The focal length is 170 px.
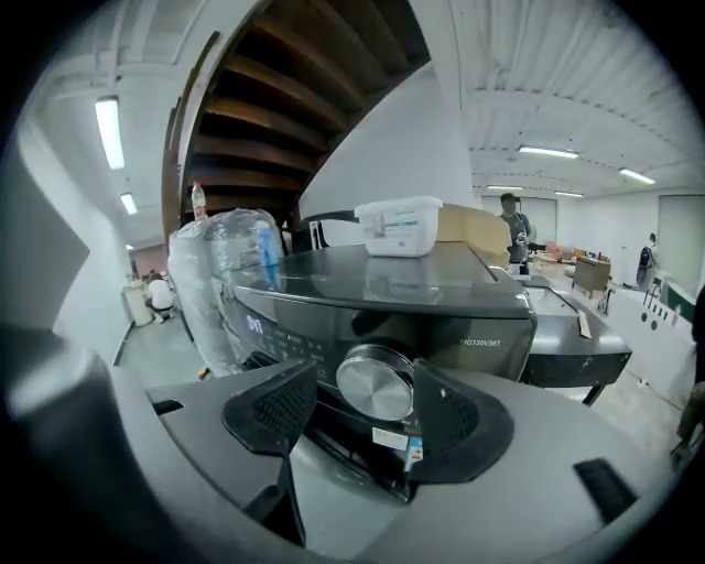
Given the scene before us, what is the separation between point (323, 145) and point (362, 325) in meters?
1.79

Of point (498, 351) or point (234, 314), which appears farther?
point (234, 314)

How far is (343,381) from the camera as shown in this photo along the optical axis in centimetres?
10.5

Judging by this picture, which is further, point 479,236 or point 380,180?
point 380,180

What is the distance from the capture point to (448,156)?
3.596 ft

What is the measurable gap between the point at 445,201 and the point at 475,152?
2698 millimetres

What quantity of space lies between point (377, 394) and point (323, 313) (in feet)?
0.23

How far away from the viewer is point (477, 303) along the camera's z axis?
10.3 centimetres

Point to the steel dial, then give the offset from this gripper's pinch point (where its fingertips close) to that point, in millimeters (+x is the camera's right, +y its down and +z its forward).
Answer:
[377,381], offset (18, 12, -10)

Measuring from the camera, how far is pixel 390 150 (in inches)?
48.35

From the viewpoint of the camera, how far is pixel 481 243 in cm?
64.5

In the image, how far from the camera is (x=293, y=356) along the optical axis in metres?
0.16

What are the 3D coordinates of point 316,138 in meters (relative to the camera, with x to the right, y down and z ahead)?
(-0.386, -1.275, 1.202)

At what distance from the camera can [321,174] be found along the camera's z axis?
5.089 feet

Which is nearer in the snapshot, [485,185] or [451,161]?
[451,161]

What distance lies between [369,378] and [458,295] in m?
0.08

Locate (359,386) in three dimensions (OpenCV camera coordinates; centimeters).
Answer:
(0.0, 7.2, 10.1)

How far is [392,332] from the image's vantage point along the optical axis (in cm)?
10.6
